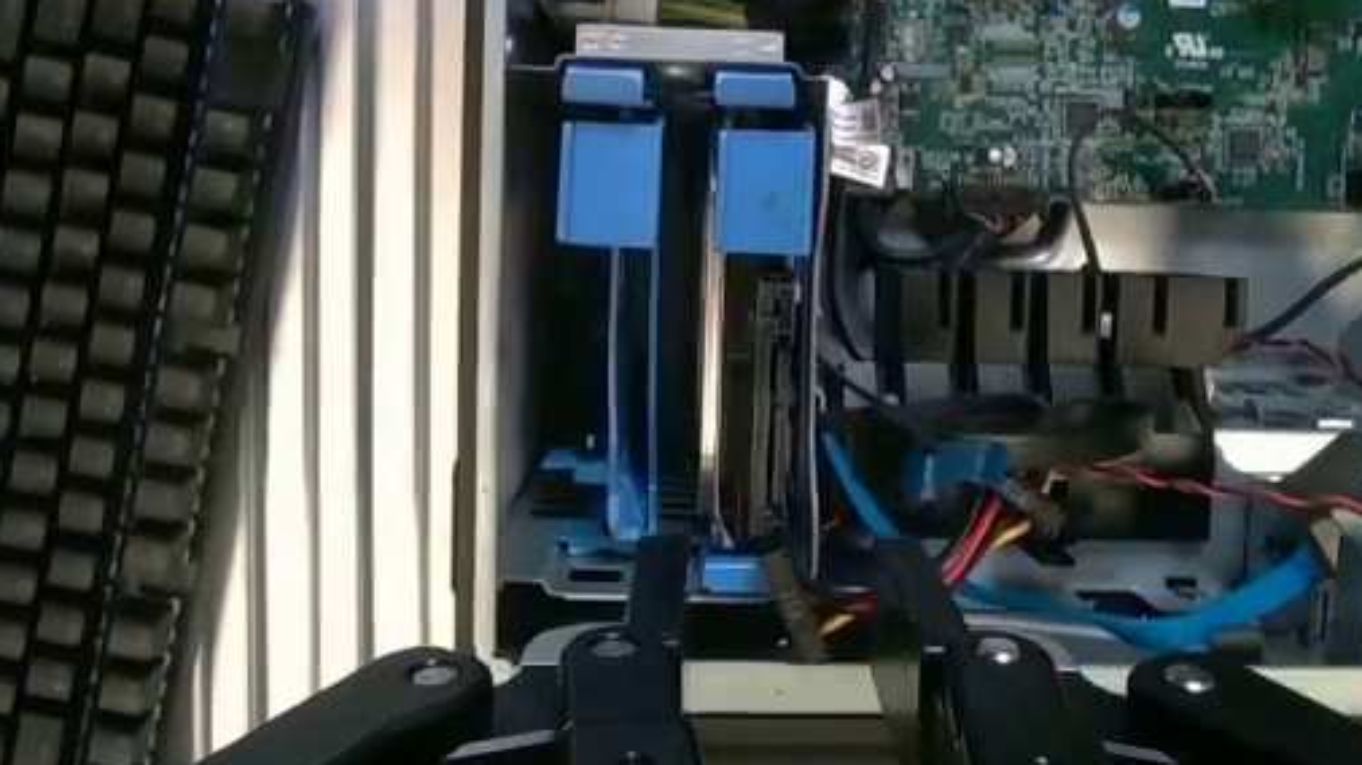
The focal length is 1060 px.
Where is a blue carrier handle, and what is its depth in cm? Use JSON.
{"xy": [763, 189], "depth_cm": 22.8}
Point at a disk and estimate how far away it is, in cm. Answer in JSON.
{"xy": [746, 400], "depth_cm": 23.6}
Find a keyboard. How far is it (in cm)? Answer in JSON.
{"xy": [63, 400], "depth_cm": 35.0}
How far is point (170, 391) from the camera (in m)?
0.350
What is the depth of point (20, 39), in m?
0.346
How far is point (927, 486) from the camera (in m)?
0.250
